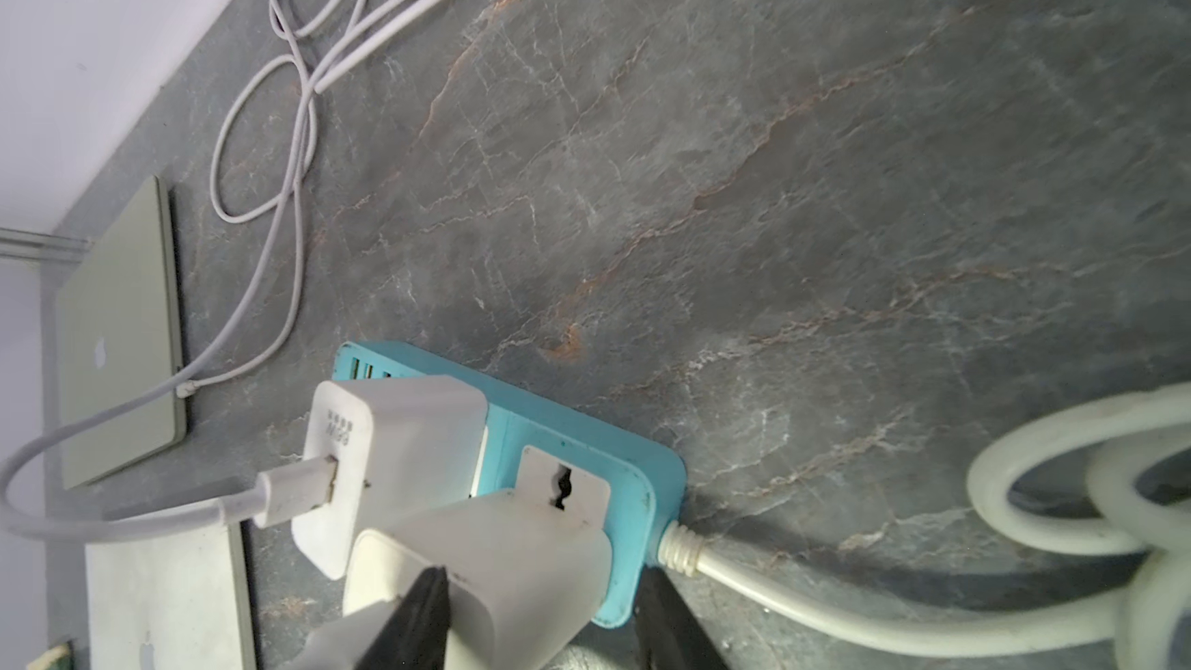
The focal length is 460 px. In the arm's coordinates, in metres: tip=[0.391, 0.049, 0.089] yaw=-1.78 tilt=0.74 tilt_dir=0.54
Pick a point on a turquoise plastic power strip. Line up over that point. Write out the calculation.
Turquoise plastic power strip: pixel (633, 462)
Spot straight below the gripper: (624, 531)
Gap right in the image: about 0.000 m
Gap up in the image: about 0.017 m
Image right, in the arm's axes = (cos(yaw), sin(yaw)) = (cos(-1.78), sin(-1.78)) = (-0.208, -0.978)
Image up, in the arm's axes = (-sin(yaw), cos(yaw)) = (0.978, -0.208)
Move = gap right * image right + gap up * image up = 0.000 * (-0.208, -0.978) + 0.017 * (0.978, -0.208) = (0.017, -0.004) m
New position = tip + move = (0.391, 0.049) + (0.017, -0.004) = (0.408, 0.045) m
Distance to move = sqrt(0.017^2 + (-0.004)^2) = 0.017 m
Lined up already (within 0.02 m)? 0.017 < 0.02, so yes
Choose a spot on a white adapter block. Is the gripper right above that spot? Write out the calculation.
White adapter block: pixel (528, 562)
Spot straight below the gripper: (624, 531)
Gap right in the image: about -0.010 m
Gap up in the image: about 0.002 m
Image right, in the arm's axes = (cos(yaw), sin(yaw)) = (cos(-1.78), sin(-1.78)) = (-0.208, -0.978)
Image up, in the arm's axes = (-sin(yaw), cos(yaw)) = (0.978, -0.208)
Move = gap right * image right + gap up * image up = -0.010 * (-0.208, -0.978) + 0.002 * (0.978, -0.208) = (0.004, 0.009) m
New position = tip + move = (0.391, 0.049) + (0.004, 0.009) = (0.395, 0.058) m
Distance to move = sqrt(0.004^2 + 0.009^2) = 0.010 m
Lined up (within 0.02 m)? 0.010 < 0.02, so yes
